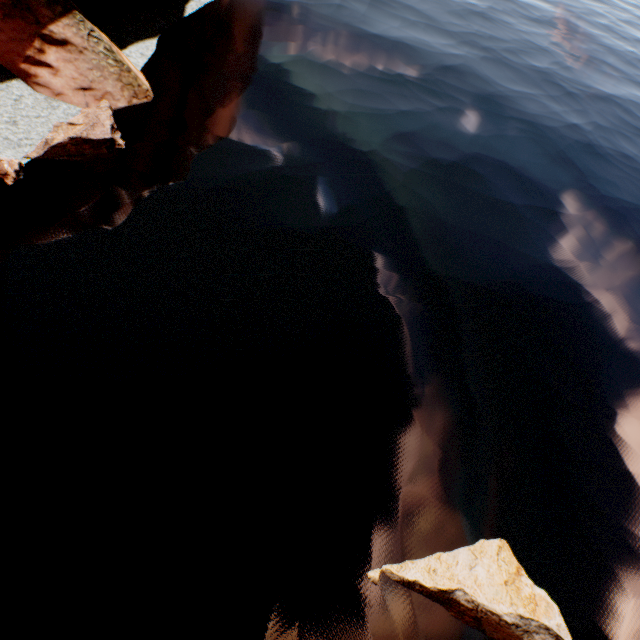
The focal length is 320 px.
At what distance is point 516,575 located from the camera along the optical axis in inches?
252

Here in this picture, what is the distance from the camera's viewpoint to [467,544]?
6.91m

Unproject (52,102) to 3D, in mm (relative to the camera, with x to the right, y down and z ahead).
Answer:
(-8843, -7190, 10578)

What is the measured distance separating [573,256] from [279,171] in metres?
12.3

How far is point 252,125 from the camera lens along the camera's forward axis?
12867 mm

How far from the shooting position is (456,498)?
7.34 metres

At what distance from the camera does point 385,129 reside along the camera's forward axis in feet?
49.1

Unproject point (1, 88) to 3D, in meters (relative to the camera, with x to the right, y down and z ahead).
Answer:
(-9.85, -7.16, 9.90)

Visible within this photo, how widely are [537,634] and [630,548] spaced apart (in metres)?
4.00

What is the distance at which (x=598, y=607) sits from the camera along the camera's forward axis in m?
6.85

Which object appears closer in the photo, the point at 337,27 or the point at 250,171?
the point at 250,171

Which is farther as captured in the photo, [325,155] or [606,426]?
[325,155]

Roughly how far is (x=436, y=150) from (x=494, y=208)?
400 centimetres

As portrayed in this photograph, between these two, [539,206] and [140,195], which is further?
[539,206]

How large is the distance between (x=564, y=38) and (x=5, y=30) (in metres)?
44.2

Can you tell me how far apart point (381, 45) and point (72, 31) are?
1692 cm

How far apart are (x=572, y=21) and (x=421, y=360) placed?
51.1 m

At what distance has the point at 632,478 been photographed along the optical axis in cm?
859

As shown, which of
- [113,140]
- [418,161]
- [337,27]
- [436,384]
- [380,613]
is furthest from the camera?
[337,27]

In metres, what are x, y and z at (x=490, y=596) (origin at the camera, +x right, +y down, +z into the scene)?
(3.20, 5.19, 6.01)

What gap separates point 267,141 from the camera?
41.2 feet

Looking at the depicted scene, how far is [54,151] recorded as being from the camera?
976cm

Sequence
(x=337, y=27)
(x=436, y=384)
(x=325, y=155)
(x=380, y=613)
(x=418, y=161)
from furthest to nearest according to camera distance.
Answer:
1. (x=337, y=27)
2. (x=418, y=161)
3. (x=325, y=155)
4. (x=436, y=384)
5. (x=380, y=613)
